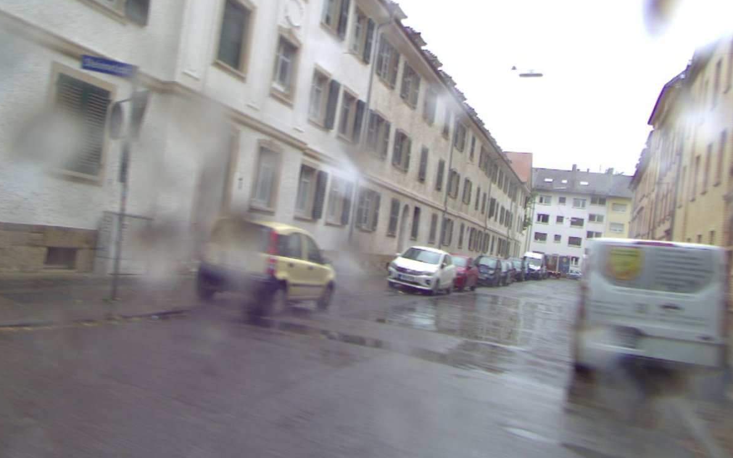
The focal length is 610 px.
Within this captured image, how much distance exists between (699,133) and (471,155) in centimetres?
1637

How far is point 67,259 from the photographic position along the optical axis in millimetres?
10429

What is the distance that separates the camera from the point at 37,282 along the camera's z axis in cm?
866

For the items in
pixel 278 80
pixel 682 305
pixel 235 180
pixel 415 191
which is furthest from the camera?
pixel 415 191

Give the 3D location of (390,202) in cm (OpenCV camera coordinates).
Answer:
(100, -115, 2750)

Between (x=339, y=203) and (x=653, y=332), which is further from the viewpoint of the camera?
(x=339, y=203)

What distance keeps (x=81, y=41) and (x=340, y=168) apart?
12.3 metres

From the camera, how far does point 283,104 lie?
644 inches

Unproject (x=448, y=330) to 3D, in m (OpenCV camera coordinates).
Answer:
(1.40, 1.70, 10.86)

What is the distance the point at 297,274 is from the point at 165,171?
3.76m

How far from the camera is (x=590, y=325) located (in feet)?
28.9

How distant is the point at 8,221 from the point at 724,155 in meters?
23.3

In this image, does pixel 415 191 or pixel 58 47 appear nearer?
pixel 58 47

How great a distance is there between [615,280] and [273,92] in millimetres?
9956

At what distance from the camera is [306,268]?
10923 mm

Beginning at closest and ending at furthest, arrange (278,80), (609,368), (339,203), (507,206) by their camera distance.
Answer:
(609,368)
(278,80)
(339,203)
(507,206)

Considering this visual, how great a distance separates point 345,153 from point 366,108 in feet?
8.08

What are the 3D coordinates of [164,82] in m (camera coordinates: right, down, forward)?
(-4.14, -2.89, 12.02)

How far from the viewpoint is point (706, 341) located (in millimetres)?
8251

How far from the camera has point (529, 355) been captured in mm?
9496

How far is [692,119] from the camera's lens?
31483mm

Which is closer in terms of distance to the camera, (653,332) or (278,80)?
(653,332)

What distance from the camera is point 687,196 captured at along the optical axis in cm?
2919
